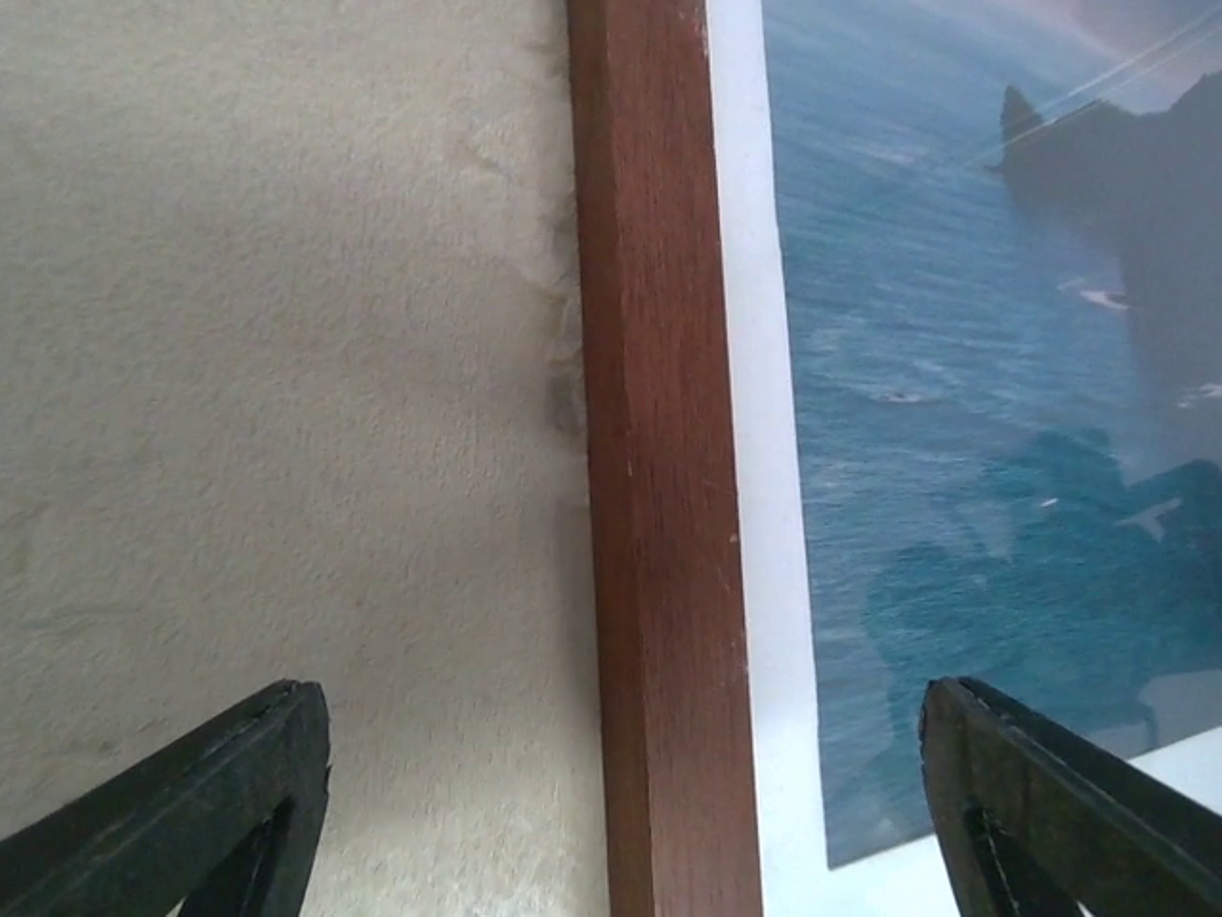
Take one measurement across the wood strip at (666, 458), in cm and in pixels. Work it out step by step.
Actual size ≈ 2.5 cm
Edges: (590, 462), (731, 455)
Size in pixels = √((731 - 590)² + (462 - 455)²) = 141 px
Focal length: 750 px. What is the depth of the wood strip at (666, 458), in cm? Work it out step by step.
Depth = focal length × actual size / size in pixels = 750 × 2.5 / 141 = 13.3 cm
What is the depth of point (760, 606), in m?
0.15
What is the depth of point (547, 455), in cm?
13.1
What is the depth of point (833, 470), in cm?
16.0
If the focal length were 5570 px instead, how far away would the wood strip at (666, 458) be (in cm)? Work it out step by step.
Depth = focal length × actual size / size in pixels = 5570 × 2.5 / 141 = 98.8 cm
